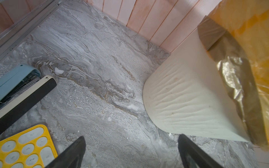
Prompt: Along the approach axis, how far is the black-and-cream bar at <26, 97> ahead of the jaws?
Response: 9.0 centimetres

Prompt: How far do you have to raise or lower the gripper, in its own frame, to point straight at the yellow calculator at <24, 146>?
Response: 8.1 centimetres down

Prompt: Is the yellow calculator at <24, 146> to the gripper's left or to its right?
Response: left

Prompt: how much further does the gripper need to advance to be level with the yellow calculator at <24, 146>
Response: 4.9 centimetres

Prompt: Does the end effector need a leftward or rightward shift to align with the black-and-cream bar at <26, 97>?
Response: left

